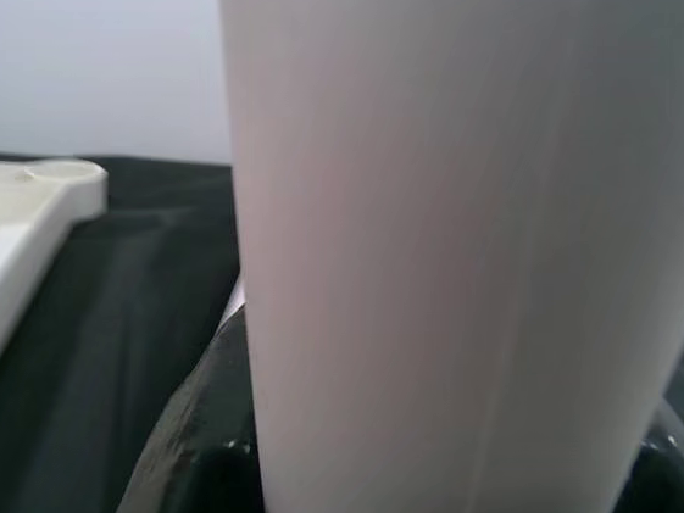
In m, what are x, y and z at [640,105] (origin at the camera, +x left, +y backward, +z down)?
(-0.024, -0.039, -0.012)

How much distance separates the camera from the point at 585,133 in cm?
3.9

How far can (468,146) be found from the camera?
0.132ft

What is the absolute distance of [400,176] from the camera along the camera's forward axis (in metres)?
0.042

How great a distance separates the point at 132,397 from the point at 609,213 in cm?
21.5

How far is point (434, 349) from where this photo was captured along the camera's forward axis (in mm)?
48

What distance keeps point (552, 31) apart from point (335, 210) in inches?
0.89

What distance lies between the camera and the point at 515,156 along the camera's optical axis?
4.0 centimetres

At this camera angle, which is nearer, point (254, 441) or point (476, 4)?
point (476, 4)

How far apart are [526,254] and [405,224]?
11 mm

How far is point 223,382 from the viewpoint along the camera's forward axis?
0.063 m

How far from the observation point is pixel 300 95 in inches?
1.69

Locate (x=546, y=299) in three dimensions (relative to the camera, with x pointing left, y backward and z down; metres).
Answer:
(-0.019, -0.046, 0.004)

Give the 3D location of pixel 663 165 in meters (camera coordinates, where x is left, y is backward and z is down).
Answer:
(-0.028, -0.042, -0.008)

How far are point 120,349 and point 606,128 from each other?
247mm

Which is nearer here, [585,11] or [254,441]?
[585,11]

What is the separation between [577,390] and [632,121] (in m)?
0.028

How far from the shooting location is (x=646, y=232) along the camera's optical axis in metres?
0.044

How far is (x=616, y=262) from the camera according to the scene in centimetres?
4.5
